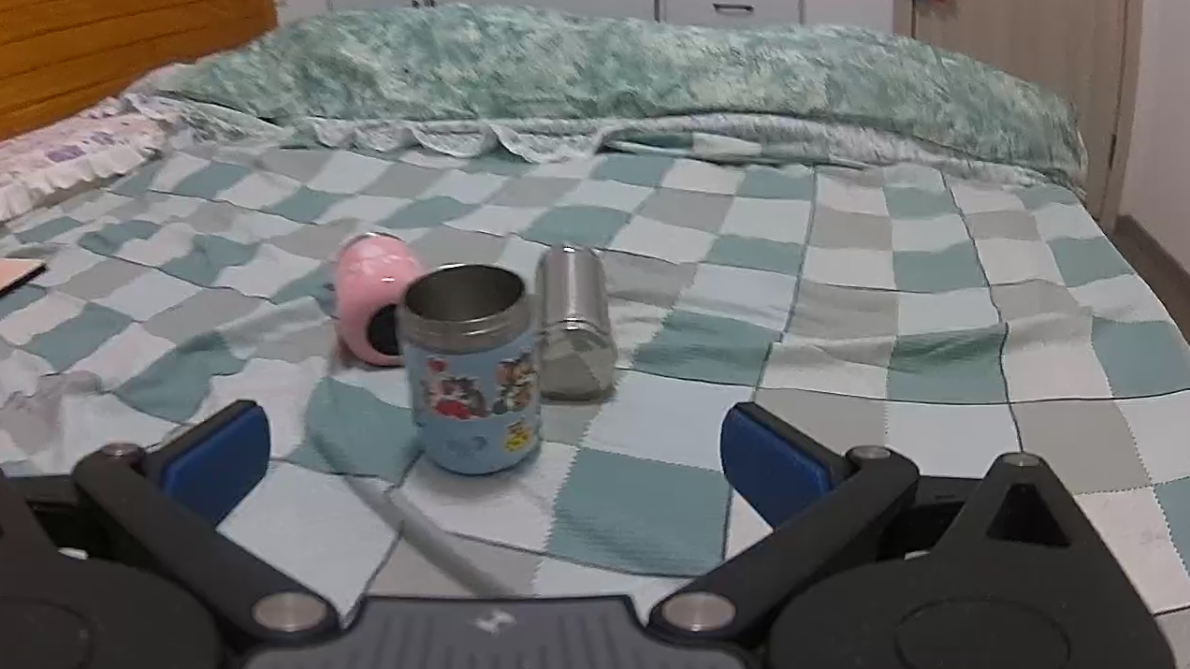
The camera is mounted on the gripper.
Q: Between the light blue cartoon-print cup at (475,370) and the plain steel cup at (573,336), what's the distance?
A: 0.115 m
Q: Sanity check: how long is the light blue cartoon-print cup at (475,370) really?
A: 0.131 m
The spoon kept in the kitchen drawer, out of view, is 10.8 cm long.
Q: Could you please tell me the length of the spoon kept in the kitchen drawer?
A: The spoon in the kitchen drawer is 10.8 cm long.
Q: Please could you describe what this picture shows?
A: A gripper faces a bed with a green, grey and white checked cover, on which sit a light blue cartoon-print container, a pink container and a shiny steel one.
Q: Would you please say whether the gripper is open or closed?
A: It is open.
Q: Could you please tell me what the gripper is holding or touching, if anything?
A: The gripper doesn't appear to be holding or touching anything.
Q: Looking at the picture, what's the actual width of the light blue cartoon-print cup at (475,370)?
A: 0.075 m
